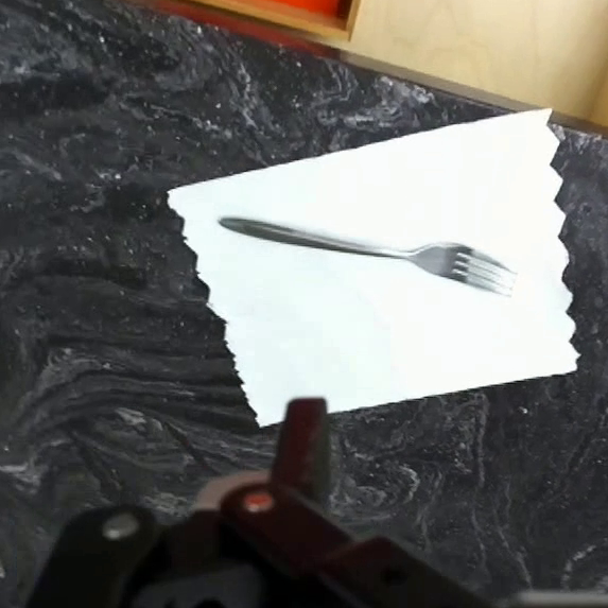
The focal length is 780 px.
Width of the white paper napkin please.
Probably around 9.6 inches.
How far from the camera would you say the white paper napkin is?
Looks like 21.9 inches.
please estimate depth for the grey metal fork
20.5 inches from the camera.
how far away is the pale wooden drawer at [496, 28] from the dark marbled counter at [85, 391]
Somewhere around 16.3 inches.
